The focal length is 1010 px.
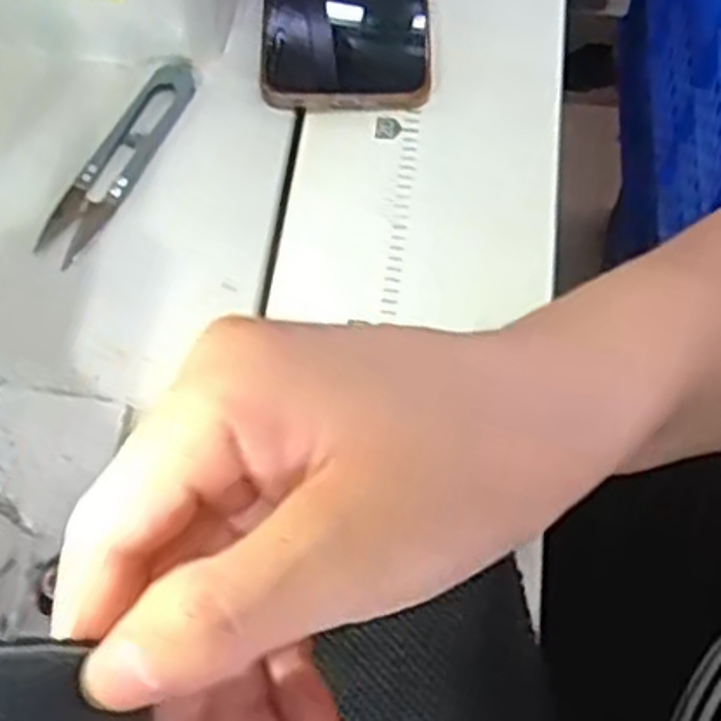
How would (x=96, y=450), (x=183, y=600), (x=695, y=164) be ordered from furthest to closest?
(x=695, y=164), (x=96, y=450), (x=183, y=600)

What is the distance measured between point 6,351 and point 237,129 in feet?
0.450

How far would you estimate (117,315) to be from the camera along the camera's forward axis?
39.9 centimetres

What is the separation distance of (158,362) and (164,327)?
0.014m

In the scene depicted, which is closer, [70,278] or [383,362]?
[383,362]

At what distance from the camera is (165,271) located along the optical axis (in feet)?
1.341

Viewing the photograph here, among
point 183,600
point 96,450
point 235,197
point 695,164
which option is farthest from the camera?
point 695,164

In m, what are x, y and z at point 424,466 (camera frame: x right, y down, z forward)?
(0.012, 0.020, 0.201)

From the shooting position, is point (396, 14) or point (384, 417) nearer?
point (384, 417)

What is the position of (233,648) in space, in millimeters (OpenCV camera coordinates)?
(-23, 51, 191)

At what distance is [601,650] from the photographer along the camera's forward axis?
46.1 cm

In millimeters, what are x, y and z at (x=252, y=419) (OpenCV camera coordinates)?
(-21, 11, 198)

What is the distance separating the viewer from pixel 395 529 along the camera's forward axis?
0.654 ft

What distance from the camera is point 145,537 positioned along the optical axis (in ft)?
0.664

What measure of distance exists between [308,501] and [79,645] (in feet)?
0.174

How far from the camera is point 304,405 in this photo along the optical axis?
0.655 feet

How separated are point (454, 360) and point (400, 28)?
28.7 centimetres

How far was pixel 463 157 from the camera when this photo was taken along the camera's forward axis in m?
0.439

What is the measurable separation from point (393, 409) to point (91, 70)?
30.8cm

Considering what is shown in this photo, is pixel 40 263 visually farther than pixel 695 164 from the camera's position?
No

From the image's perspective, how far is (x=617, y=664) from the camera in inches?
18.09

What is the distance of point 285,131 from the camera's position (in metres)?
0.441

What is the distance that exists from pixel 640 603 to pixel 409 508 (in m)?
0.299
